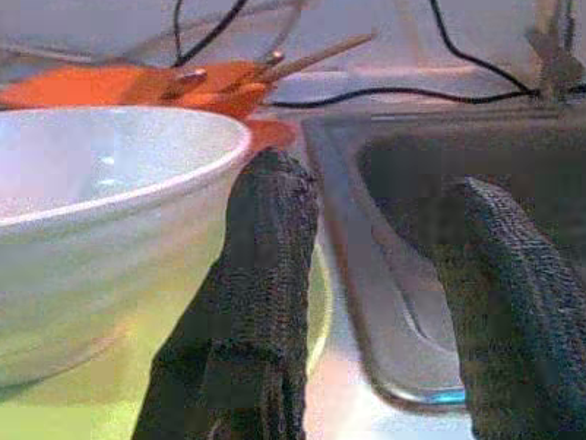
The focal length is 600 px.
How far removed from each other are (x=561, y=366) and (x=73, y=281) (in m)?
0.128

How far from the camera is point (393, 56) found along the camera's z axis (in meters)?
0.615

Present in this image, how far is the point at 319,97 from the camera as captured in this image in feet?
2.016

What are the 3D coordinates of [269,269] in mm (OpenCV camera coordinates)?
(-3, 6, 73)

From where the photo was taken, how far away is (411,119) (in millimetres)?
565

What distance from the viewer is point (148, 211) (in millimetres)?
158

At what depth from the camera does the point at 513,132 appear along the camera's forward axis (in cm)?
55.9

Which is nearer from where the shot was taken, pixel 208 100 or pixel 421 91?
pixel 208 100

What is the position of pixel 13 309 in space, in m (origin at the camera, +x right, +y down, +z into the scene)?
(-0.070, 0.022, 0.155)

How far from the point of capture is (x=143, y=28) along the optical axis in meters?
0.579

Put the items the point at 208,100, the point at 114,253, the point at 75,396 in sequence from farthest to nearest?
the point at 208,100
the point at 75,396
the point at 114,253

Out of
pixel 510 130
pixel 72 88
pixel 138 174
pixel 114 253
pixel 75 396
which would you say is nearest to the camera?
pixel 114 253

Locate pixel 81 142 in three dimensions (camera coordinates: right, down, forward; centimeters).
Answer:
(-9.4, -3.5, 26.6)

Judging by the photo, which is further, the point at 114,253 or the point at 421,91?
the point at 421,91

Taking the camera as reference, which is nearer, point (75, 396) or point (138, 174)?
point (75, 396)

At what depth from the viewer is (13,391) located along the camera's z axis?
202 millimetres

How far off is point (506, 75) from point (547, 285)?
1.951ft

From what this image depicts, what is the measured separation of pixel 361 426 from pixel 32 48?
0.537 meters

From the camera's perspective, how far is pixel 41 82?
0.449 meters

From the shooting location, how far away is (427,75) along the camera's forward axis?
24.27 inches

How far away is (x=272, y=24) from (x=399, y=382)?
47.1 cm

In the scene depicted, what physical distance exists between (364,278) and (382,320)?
0.037 m

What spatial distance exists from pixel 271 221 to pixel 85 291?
95mm
